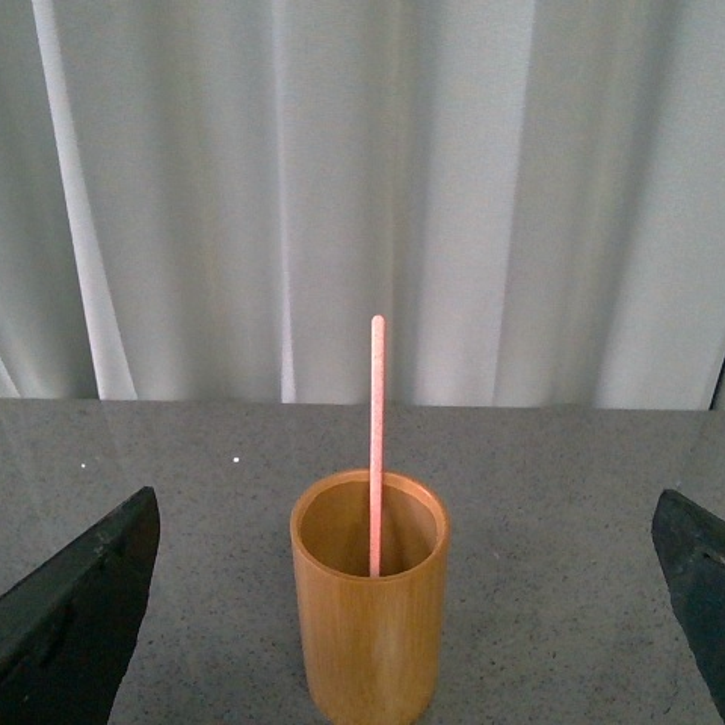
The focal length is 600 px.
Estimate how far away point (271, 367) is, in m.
0.667
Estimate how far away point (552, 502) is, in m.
0.516
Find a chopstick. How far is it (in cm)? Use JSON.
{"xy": [376, 438], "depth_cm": 34.0}
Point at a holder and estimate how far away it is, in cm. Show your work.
Location: (366, 620)
Endpoints: (298, 597), (441, 597)
Size in pixels = 441 - 298 = 143 px
Physical size ≈ 7.4 cm
Distance = focal length · physical size / size in pixels = 600 · 7.4 / 143 = 31.0 cm
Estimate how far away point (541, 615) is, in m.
0.416
